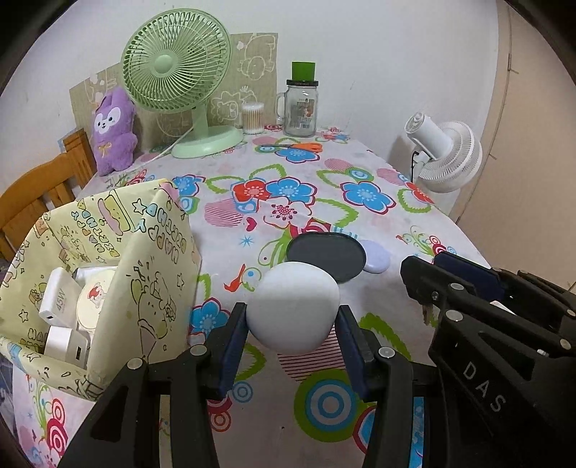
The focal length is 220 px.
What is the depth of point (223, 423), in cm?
11.5
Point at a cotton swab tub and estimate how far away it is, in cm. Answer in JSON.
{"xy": [253, 119], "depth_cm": 46.2}
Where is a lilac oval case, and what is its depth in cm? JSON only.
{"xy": [377, 256], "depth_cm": 21.5}
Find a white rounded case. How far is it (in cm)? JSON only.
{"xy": [294, 306], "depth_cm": 10.8}
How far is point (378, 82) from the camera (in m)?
0.51
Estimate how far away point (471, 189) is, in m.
0.87
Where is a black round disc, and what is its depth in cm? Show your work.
Pixel: (326, 256)
Edge pixels: (293, 237), (363, 268)
Apparent span = √((363 - 293)² + (268 - 237)²) = 77 px
True span ≈ 7.4 cm
Depth = focal length · true span / apparent span = 220 · 7.4 / 77 = 21.1 cm
